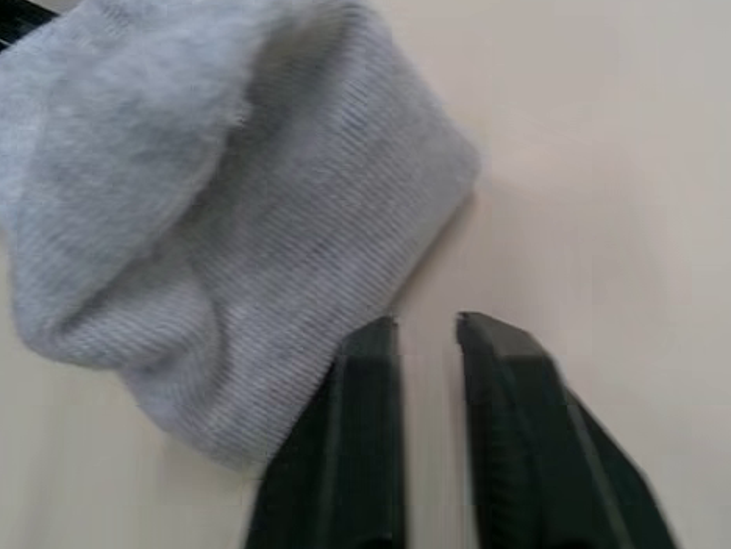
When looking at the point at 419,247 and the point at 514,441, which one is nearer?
the point at 514,441

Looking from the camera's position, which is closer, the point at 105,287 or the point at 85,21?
the point at 105,287

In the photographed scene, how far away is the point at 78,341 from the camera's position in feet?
0.270

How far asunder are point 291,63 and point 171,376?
0.048 metres

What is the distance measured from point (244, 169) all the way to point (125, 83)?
0.023 m

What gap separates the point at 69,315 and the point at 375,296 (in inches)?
1.86

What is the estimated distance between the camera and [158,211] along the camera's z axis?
79 mm

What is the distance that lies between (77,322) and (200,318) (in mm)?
17

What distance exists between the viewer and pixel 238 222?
0.095 meters

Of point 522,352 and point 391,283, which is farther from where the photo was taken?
point 391,283

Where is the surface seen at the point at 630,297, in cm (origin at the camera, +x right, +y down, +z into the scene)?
(5.1, 0.4, 11.4)

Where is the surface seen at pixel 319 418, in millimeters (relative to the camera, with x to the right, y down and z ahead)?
(-5, 17, 72)

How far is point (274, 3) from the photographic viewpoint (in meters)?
0.076

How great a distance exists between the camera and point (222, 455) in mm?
98

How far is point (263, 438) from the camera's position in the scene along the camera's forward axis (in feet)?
0.322

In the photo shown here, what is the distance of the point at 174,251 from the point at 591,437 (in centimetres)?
6.2

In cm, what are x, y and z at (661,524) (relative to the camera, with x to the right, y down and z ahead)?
(3.1, 2.6, 6.2)

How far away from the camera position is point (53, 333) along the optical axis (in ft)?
0.267

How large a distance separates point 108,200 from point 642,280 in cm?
9.4

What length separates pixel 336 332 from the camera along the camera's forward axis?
0.332 ft

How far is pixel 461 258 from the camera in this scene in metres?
0.127
